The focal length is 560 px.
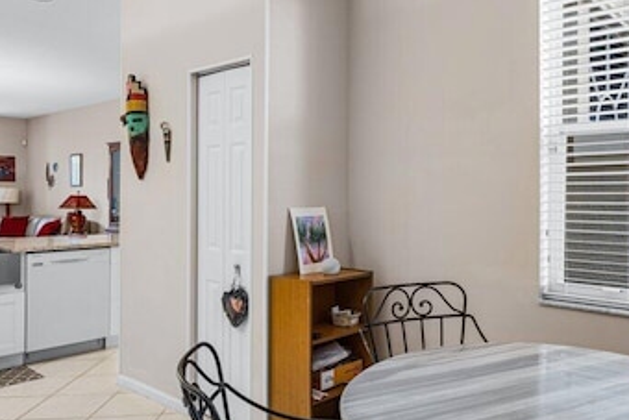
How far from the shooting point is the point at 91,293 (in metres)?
5.03

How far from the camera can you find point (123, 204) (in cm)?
396

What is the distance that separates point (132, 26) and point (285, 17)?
4.61ft

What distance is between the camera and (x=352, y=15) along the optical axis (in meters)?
3.20

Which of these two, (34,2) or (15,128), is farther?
(15,128)

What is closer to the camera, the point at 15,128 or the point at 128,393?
the point at 128,393

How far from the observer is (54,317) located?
4846 millimetres

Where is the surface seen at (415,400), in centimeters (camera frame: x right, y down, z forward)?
(27, 49, 144)

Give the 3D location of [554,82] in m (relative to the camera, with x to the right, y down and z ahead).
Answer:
(1.07, -0.57, 2.32)

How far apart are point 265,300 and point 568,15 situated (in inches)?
77.8

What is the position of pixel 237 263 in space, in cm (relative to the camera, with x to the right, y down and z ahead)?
(-38, 28, 312)

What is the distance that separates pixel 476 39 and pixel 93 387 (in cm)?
332

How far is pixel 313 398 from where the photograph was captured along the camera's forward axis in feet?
9.06

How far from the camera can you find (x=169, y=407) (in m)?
3.58

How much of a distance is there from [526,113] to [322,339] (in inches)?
57.1

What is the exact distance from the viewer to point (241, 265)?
309cm

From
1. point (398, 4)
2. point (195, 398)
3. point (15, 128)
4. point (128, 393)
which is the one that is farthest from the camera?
point (15, 128)

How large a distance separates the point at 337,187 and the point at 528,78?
49.0 inches

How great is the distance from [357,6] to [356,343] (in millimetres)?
1894

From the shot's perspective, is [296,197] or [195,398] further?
[296,197]

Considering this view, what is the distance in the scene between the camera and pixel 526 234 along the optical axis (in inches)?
94.8

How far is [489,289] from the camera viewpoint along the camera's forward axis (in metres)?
2.57

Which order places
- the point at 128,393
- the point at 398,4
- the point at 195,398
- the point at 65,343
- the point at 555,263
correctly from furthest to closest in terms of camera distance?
the point at 65,343 > the point at 128,393 > the point at 398,4 > the point at 555,263 > the point at 195,398
